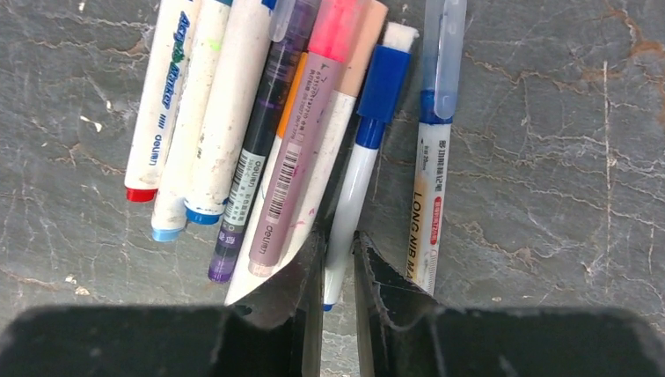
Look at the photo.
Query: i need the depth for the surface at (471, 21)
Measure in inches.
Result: About 5.0 in.
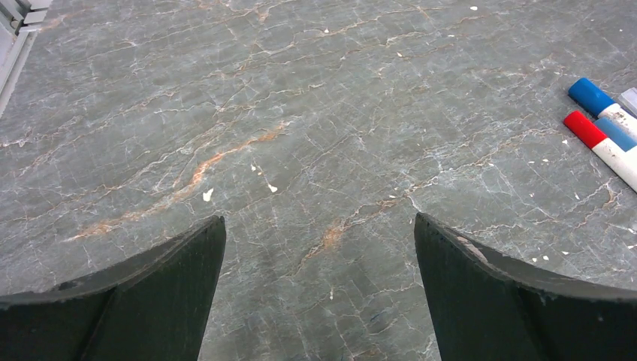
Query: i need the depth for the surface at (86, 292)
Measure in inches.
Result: About 2.7 in.
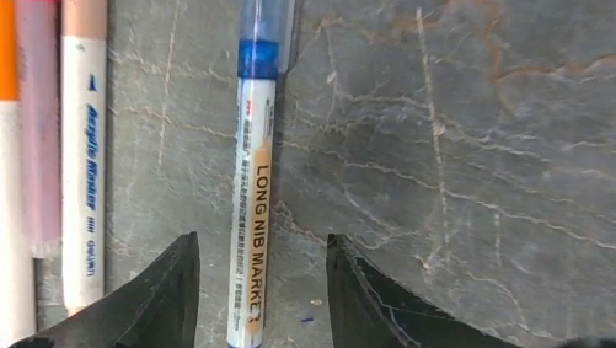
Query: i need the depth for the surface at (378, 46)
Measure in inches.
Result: About 6.3 in.
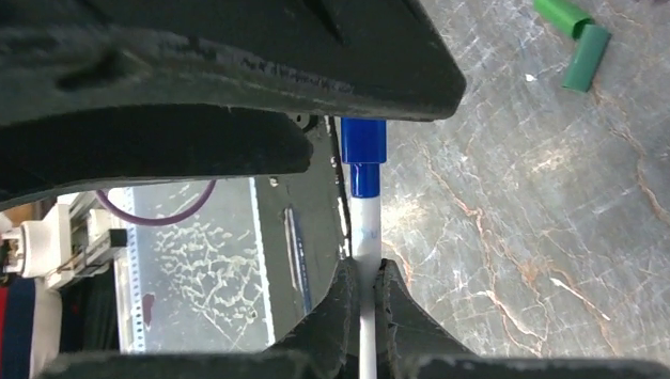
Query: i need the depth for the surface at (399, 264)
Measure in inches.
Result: About 12.3 in.
